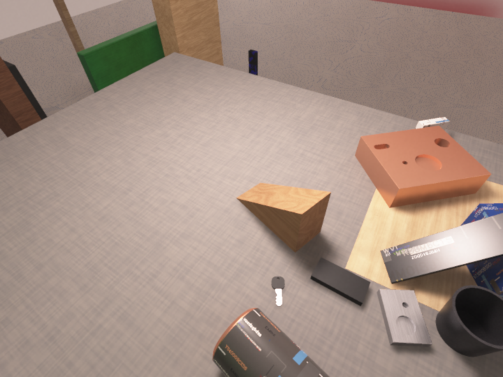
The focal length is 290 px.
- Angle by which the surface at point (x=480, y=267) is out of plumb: 0°
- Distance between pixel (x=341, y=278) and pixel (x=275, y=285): 92 mm
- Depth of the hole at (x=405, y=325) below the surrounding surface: 4 mm
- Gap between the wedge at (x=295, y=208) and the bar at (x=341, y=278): 33 mm
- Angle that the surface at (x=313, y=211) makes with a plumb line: 1°
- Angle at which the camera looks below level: 47°
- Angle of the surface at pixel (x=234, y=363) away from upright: 47°
